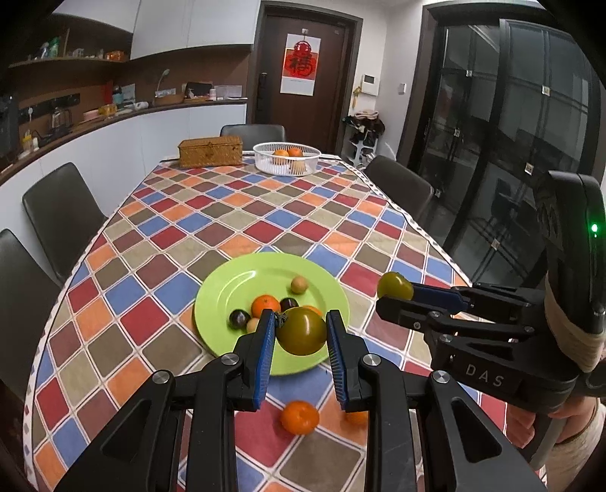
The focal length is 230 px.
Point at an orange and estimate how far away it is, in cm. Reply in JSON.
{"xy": [299, 417], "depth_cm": 19.1}
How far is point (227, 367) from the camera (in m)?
0.075
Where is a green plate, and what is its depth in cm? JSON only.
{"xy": [235, 284], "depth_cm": 35.3}
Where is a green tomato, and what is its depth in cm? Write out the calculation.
Pixel: (302, 330)
Edge pixels: (300, 306), (302, 356)
Size in the image = sqrt((302 - 300)^2 + (356 - 306)^2) = 50 px
Real size: about 2.7 cm
Depth = focal length * real size / size in the image = 230 * 2.7 / 50 = 12.4 cm
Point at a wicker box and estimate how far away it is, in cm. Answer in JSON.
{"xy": [210, 151], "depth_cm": 77.8}
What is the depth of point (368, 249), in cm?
48.7
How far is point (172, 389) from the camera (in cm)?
6.3
